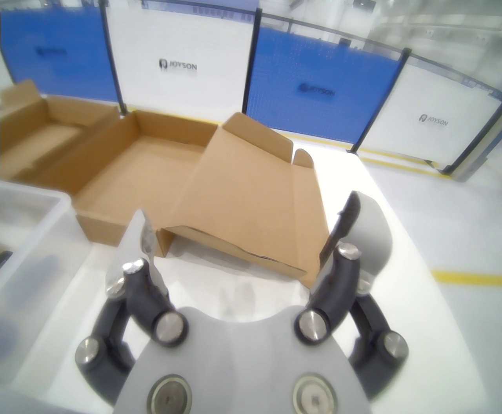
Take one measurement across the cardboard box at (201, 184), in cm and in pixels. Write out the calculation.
Real size ~ 48.8 cm
Edges: (65, 155), (323, 210)
Size in the image = sqrt((323 - 65)**2 + (210 - 155)**2) = 264 px
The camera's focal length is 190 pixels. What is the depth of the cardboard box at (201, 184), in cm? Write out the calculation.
Distance from the camera = focal length * real size / size in the image = 190 * 48.8 / 264 = 35.1 cm
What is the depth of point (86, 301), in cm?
22.1
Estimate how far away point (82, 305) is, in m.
0.217
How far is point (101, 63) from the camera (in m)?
2.001
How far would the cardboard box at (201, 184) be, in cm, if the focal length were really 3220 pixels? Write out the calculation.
Distance from the camera = focal length * real size / size in the image = 3220 * 48.8 / 264 = 595.2 cm
